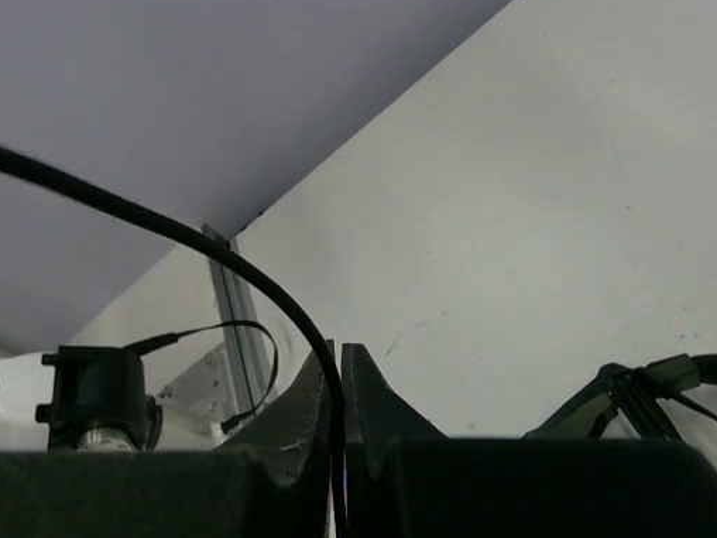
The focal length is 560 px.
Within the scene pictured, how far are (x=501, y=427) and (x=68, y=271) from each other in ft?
1.840

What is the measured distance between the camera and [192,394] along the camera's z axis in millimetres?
551

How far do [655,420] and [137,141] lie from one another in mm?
543

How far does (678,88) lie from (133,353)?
1.512 ft

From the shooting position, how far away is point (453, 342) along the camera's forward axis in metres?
0.426

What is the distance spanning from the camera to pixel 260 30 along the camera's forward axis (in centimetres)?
55.4

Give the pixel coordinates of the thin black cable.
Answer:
[167, 228]

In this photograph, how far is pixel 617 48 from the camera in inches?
18.20

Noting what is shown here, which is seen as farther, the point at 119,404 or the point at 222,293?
the point at 222,293

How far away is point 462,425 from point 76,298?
1.809ft

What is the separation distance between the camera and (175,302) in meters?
0.649

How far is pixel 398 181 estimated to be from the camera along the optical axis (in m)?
0.540

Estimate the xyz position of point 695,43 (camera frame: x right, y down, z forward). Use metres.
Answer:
(0.257, -0.173, 0.422)

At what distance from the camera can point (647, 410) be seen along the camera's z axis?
0.298 meters

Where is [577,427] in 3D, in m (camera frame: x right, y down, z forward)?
(0.119, 0.085, 0.304)

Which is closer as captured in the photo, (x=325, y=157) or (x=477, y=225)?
(x=477, y=225)

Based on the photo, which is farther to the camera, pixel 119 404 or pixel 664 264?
pixel 119 404

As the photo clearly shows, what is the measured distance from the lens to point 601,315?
14.60 inches
